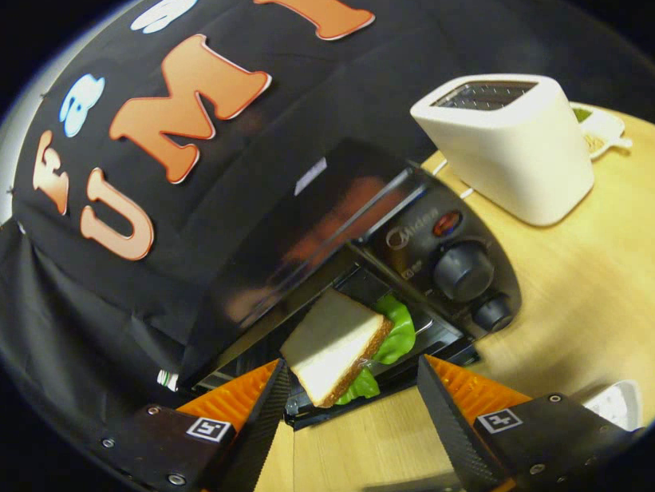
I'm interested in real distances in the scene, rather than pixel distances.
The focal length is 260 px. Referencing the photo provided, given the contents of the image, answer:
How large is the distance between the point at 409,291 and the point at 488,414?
3.25 inches

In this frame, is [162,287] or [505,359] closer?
[505,359]

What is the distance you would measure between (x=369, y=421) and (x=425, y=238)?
24.8 cm

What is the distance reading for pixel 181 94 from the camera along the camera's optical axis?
41.9cm

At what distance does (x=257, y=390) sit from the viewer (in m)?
0.10

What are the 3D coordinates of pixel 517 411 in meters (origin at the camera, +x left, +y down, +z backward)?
(-0.068, 0.069, -0.056)

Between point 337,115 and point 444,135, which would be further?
point 337,115

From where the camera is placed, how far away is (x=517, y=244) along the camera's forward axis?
0.23 meters

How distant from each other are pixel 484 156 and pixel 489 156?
0.035ft

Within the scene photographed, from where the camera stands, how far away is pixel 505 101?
18.2 centimetres

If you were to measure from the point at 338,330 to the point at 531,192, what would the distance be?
0.745ft

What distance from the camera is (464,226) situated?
0.377 ft

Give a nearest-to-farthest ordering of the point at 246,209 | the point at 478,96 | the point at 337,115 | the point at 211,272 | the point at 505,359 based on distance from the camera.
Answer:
the point at 505,359
the point at 478,96
the point at 337,115
the point at 246,209
the point at 211,272

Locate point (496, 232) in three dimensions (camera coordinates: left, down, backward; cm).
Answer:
(-20.4, -2.2, -26.9)

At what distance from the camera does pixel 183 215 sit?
61.2 cm

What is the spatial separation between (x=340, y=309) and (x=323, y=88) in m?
0.51

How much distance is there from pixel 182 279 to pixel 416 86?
887mm

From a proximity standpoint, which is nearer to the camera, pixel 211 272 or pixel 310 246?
pixel 310 246

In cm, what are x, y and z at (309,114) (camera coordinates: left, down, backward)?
(4.4, -32.2, -49.3)

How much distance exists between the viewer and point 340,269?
118mm

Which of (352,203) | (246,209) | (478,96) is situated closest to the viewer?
(352,203)

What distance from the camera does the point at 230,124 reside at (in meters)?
0.49

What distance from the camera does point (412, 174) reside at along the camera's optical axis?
0.11 metres
